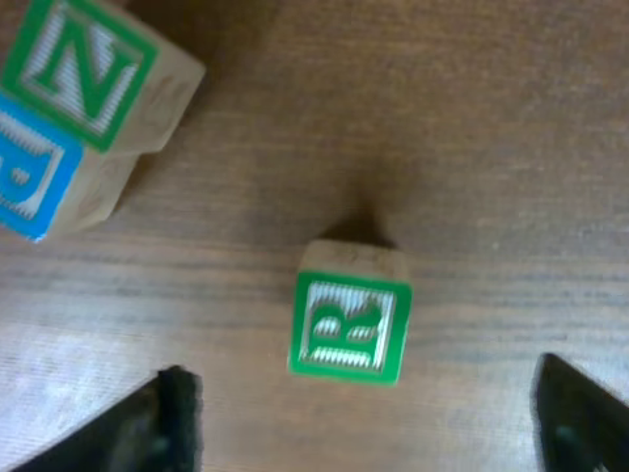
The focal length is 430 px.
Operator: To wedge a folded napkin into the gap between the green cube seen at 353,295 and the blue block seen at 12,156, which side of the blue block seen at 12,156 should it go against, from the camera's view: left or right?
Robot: right
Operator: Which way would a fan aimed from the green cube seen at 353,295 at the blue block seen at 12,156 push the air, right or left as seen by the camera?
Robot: left
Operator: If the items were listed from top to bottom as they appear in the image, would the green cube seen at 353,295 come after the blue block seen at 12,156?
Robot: yes
